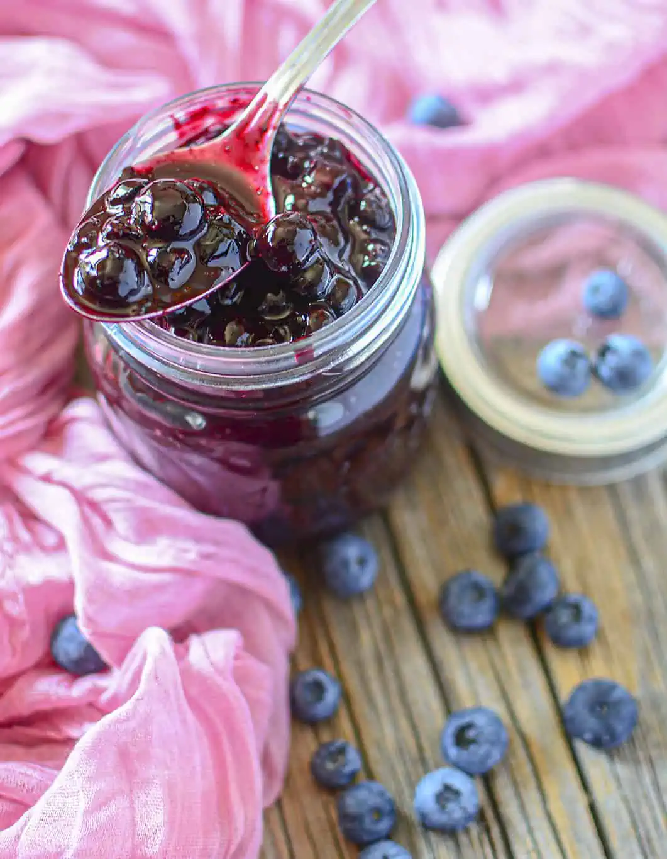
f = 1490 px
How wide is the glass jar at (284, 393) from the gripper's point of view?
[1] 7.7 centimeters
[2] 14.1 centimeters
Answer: [1] 7.7 centimeters
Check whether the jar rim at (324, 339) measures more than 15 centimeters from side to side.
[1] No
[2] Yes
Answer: [1] No
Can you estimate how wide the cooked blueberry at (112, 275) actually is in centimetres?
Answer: 1.5 centimeters.
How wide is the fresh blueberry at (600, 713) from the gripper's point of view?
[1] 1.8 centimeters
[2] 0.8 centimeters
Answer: [1] 1.8 centimeters
